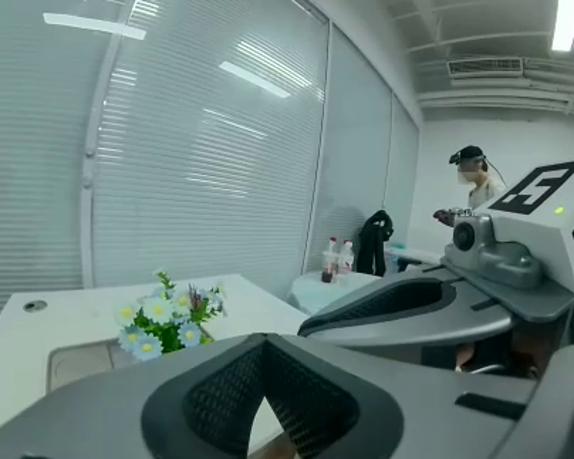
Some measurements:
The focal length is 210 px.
**What's the extra depth of the spot at pixel (347, 198) beyond the spot at pixel (336, 282)?**
16.6 inches

**Give me the range from the camera to the potted flower at (168, 321).**
8.9 inches

**Order the spot at pixel (233, 260) and the spot at pixel (407, 162) by distance to the camera: which is closest?**
the spot at pixel (233, 260)

**Tell me the distance between the camera and the spot at pixel (128, 213).**
25.0 inches

**the spot at pixel (438, 199) or the spot at pixel (284, 184) nearer to camera**
the spot at pixel (284, 184)

